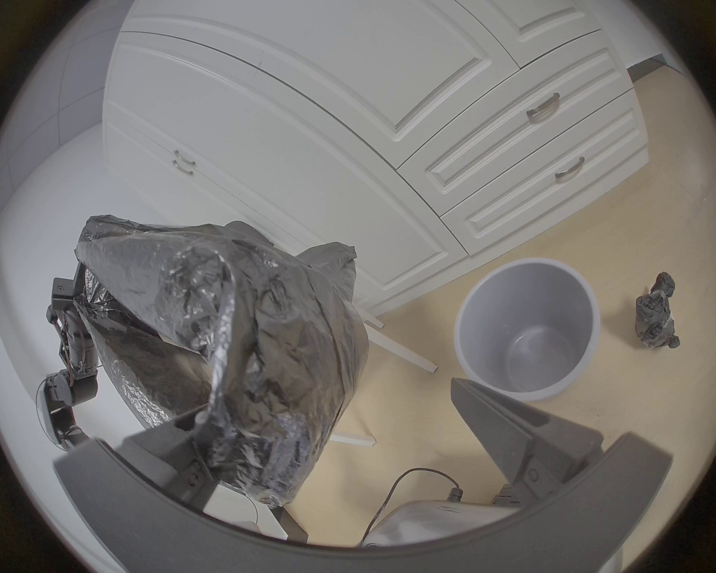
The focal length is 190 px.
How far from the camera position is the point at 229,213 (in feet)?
2.036

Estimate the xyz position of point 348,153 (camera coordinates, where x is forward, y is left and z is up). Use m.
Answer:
(0.425, 0.023, 0.336)

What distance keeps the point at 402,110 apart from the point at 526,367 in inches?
25.73

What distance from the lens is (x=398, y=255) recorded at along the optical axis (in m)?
0.649

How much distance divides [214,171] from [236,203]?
13.7 cm

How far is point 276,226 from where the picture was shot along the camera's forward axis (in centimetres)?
63.8

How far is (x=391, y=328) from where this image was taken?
84.1 cm

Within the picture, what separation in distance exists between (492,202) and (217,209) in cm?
93.2

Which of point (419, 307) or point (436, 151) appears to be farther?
point (419, 307)

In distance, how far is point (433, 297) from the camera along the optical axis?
0.733m

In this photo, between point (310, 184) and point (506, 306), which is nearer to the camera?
point (506, 306)

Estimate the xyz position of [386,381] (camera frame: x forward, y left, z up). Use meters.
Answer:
(0.682, -0.110, -0.359)

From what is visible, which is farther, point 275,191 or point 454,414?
point 275,191

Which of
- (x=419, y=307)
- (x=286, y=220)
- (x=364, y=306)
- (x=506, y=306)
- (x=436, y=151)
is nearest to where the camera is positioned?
(x=506, y=306)

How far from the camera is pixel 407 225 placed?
554mm

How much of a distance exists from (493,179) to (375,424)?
84.1 centimetres

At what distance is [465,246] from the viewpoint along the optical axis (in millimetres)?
561

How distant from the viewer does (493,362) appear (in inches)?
13.90

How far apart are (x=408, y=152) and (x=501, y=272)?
0.342 metres

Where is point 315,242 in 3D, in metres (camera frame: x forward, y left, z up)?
(0.668, 0.149, 0.158)

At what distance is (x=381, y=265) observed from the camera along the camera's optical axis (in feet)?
2.283

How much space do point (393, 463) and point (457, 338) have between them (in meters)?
0.473

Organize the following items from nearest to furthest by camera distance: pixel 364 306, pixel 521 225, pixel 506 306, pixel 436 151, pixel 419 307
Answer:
pixel 506 306, pixel 436 151, pixel 521 225, pixel 419 307, pixel 364 306
